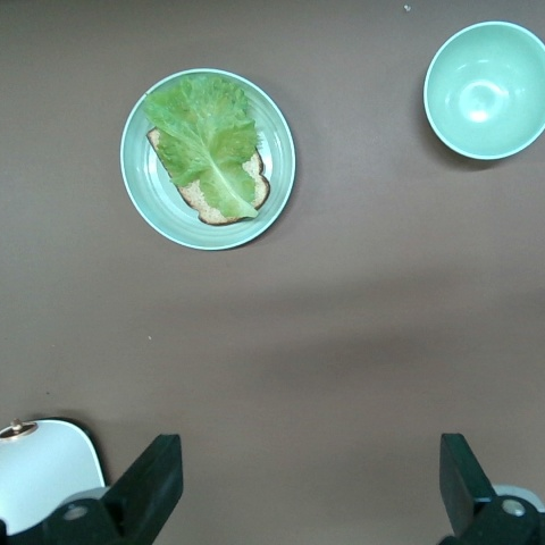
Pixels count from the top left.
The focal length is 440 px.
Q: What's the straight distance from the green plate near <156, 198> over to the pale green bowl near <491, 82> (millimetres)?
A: 401 millimetres.
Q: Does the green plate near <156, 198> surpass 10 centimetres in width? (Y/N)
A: Y.
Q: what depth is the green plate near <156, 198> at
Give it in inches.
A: 20.2 inches.
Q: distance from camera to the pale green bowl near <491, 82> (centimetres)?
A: 48.1 centimetres.
